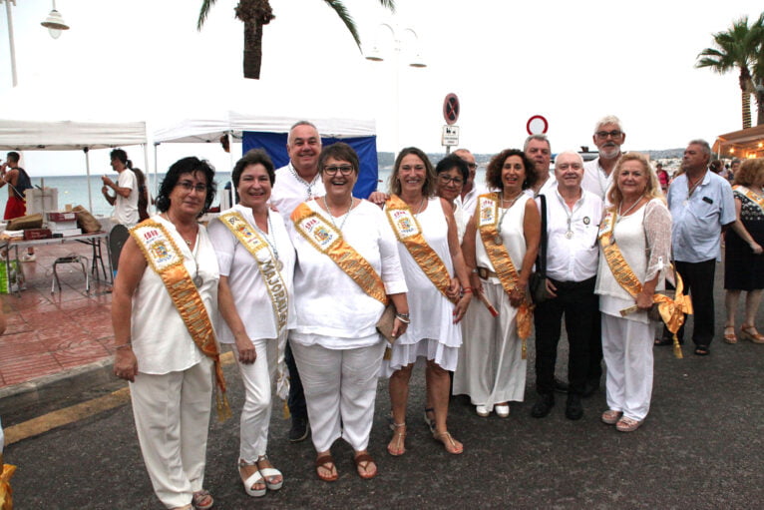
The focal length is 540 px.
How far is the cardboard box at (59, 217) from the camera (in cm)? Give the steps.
Edges: (46, 217), (75, 217)
True size ~ 39.1 cm
Apparent size = 75 - 46 = 29 px
Distance from the camera = focal length * true size / apparent size = 540 * 39.1 / 29 = 728.1 cm
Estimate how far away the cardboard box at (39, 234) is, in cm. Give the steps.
Edges: (23, 234), (51, 233)
True size ~ 38.0 cm
Apparent size = sqrt((51 - 23)**2 + (234 - 233)**2) = 28 px
Distance from the camera = focal length * true size / apparent size = 540 * 38.0 / 28 = 732.9 cm
